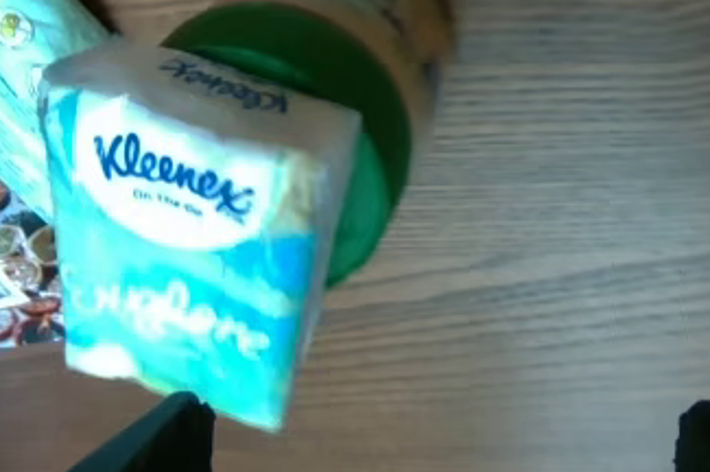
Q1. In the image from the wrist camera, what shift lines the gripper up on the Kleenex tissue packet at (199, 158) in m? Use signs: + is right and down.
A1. [-0.045, -0.023]

